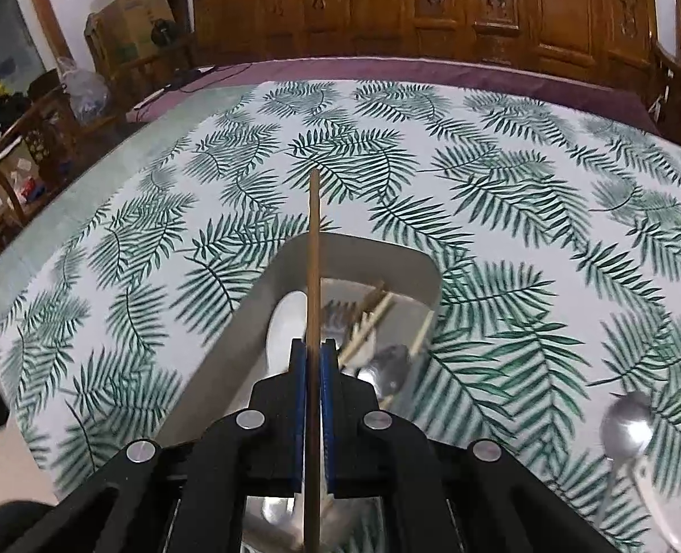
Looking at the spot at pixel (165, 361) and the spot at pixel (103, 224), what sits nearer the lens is the spot at pixel (165, 361).
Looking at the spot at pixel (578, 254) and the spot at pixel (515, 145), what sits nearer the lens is the spot at pixel (578, 254).
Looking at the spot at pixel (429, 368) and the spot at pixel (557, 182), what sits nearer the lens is the spot at pixel (429, 368).
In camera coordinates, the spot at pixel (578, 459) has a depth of 0.17 m.
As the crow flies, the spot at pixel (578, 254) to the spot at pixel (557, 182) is 0.12 m.
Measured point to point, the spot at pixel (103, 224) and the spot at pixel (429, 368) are 0.50 m apart.
